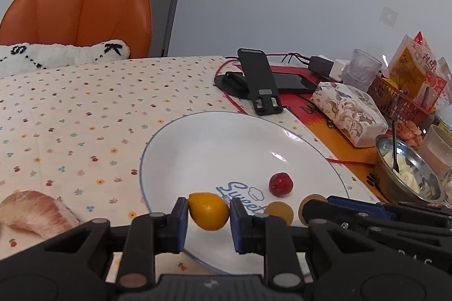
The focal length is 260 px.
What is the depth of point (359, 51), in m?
0.507
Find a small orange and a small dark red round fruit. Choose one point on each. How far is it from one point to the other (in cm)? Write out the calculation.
Small orange: at (208, 208), depth ≈ 14.7 cm
Small dark red round fruit: at (280, 185), depth ≈ 25.8 cm
Difference in the image plane ≈ 7.3 cm
Depth difference = 25.8 − 14.7 = 11.1 cm
Total distance = √(difference in the image plane² + depth difference²) = √(7.3² + 11.1²) = 13.3 cm
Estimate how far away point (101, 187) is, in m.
0.232
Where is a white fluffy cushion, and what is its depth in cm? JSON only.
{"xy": [1, 61], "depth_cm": 49.6}
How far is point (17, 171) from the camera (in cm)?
21.5
